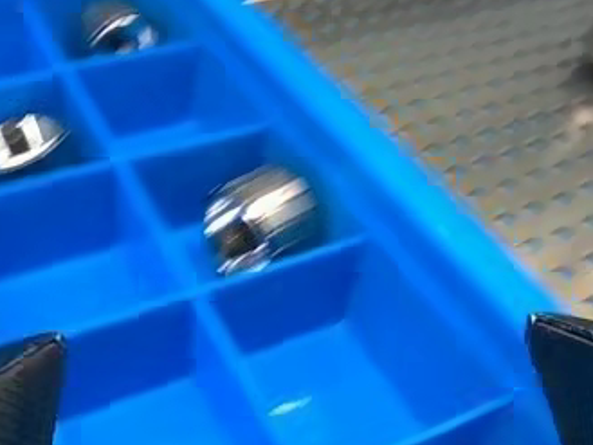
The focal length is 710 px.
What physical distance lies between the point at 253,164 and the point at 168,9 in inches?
3.10

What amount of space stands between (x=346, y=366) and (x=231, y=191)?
2.39 inches

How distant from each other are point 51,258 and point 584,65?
28.8 cm

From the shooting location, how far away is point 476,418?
0.155 metres

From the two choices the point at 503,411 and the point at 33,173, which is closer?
the point at 503,411

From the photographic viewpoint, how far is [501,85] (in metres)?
0.349

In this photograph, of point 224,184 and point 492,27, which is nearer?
point 224,184

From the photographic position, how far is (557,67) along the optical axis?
1.211ft

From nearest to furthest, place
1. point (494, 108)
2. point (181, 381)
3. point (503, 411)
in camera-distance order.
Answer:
point (503, 411) → point (181, 381) → point (494, 108)

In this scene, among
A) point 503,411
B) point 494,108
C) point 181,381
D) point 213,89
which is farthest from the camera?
point 494,108

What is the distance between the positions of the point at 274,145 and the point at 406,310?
7.1 cm

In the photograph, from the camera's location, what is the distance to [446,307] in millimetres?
171

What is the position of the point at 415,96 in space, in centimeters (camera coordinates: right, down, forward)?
(5.3, -5.7, 33.2)

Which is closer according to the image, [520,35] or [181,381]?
[181,381]

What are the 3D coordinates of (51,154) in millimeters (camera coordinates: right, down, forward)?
(-79, -22, 224)

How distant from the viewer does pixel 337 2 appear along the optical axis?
0.383m

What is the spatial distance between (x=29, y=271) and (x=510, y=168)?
0.640ft

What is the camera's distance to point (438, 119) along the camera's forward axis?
32.0 cm

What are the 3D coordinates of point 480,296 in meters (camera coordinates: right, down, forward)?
(0.040, 0.017, 0.161)

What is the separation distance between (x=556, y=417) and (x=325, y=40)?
0.276 m

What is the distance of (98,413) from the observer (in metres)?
0.183

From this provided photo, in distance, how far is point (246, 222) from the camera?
20.0cm

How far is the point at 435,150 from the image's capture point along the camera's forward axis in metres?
0.302
